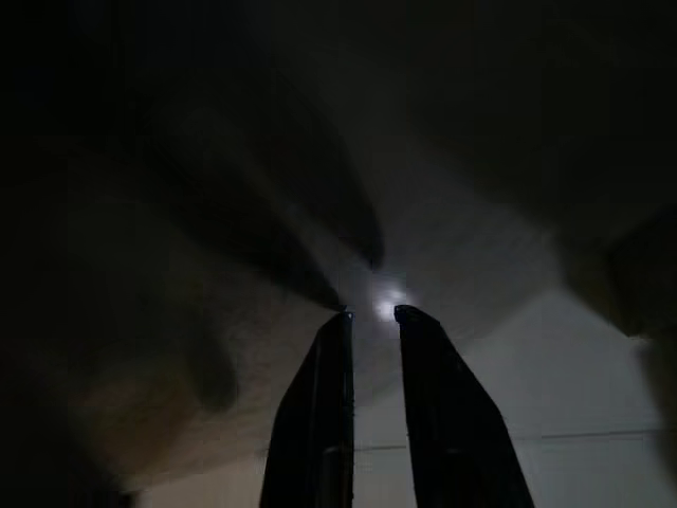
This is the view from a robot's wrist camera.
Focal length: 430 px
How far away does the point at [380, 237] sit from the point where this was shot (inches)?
roughly 3.7 inches

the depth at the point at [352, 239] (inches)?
roughly 3.6 inches

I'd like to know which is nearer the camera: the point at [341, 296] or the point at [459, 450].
the point at [459, 450]

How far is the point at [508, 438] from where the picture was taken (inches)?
roughly 2.7 inches

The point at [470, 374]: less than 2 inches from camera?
no

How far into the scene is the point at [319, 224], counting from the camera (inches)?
roughly 3.4 inches

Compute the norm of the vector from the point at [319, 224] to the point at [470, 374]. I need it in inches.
roughly 1.6 inches

